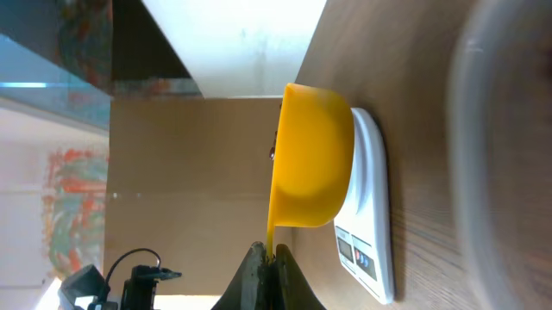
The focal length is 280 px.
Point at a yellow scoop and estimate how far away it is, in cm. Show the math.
Pixel: (315, 140)
Edge pixels: (273, 170), (349, 178)
Size in pixels = √((349 − 273)² + (178 − 170)²) = 76 px
Physical size ≈ 3.0 cm
Depth = focal length × physical size / size in pixels = 280 × 3.0 / 76 = 11.1 cm
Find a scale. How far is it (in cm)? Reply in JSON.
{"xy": [360, 220], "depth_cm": 31.8}
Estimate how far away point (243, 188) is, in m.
1.16
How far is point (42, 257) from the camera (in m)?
2.11
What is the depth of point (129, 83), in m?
1.21
